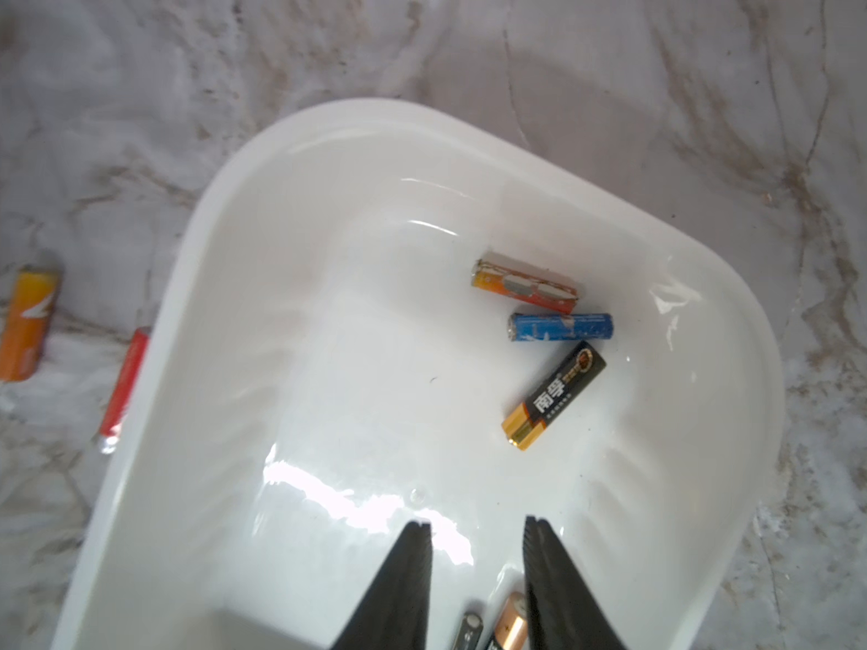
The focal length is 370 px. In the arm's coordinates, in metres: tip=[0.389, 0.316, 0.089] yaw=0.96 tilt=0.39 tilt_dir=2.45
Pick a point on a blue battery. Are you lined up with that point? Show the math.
Blue battery: pixel (528, 326)
Where the gripper would land: (476, 439)
Gap right in the picture ≈ 0.021 m
Gap up in the picture ≈ 0.047 m
Picture right, in the arm's axes = (cos(yaw), sin(yaw)) = (cos(0.96), sin(0.96)) = (0.574, 0.819)
Picture up, in the arm's axes = (-sin(yaw), cos(yaw)) = (-0.819, 0.574)
Move = gap right * picture right + gap up * picture up = 0.021 * (0.574, 0.819) + 0.047 * (-0.819, 0.574) = (-0.026, 0.044) m
Target = tip + move = (0.389, 0.316) + (-0.026, 0.044) = (0.363, 0.360) m
Length of the move = sqrt((-0.026)^2 + 0.044^2) = 0.051 m
Lined up (within 0.02 m)? 0.051 >= 0.02, so no
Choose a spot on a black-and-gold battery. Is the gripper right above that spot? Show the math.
Black-and-gold battery: pixel (583, 363)
Where the gripper would land: (476, 439)
Gap right in the picture ≈ 0.044 m
Gap up in the picture ≈ 0.033 m
Picture right, in the arm's axes = (cos(yaw), sin(yaw)) = (cos(0.96), sin(0.96)) = (0.574, 0.819)
Picture up, in the arm's axes = (-sin(yaw), cos(yaw)) = (-0.819, 0.574)
Move = gap right * picture right + gap up * picture up = 0.044 * (0.574, 0.819) + 0.033 * (-0.819, 0.574) = (-0.002, 0.055) m
Target = tip + move = (0.389, 0.316) + (-0.002, 0.055) = (0.387, 0.371) m
Length of the move = sqrt((-0.002)^2 + 0.055^2) = 0.055 m
Lined up (within 0.02 m)? 0.055 >= 0.02, so no
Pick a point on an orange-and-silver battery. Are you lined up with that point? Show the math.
Orange-and-silver battery: pixel (43, 292)
Where the gripper would land: (476, 439)
Gap right in the picture ≈ -0.168 m
Gap up in the picture ≈ 0.060 m
Picture right, in the arm's axes = (cos(yaw), sin(yaw)) = (cos(0.96), sin(0.96)) = (0.574, 0.819)
Picture up, in the arm's axes = (-sin(yaw), cos(yaw)) = (-0.819, 0.574)
Move = gap right * picture right + gap up * picture up = -0.168 * (0.574, 0.819) + 0.060 * (-0.819, 0.574) = (-0.146, -0.103) m
Target = tip + move = (0.389, 0.316) + (-0.146, -0.103) = (0.243, 0.213) m
Length of the move = sqrt((-0.146)^2 + (-0.103)^2) = 0.179 m
Lined up (within 0.02 m)? 0.179 >= 0.02, so no
